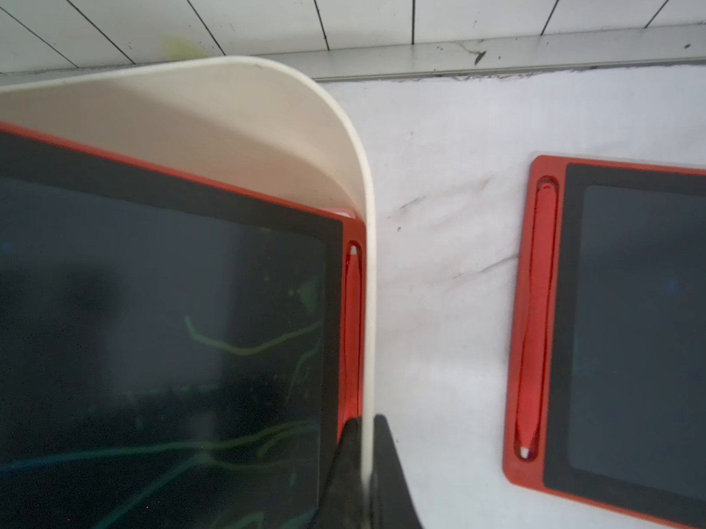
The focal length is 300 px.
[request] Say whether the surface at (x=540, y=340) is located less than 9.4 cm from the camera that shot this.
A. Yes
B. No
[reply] B.
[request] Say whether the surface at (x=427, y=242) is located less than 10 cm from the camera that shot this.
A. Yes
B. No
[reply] B.
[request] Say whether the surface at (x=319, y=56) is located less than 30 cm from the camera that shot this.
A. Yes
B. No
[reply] A.
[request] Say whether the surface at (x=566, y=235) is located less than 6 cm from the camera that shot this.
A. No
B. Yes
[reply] A.
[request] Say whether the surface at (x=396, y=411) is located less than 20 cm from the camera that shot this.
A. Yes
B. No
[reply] A.
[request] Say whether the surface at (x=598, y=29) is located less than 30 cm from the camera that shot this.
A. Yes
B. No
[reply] A.
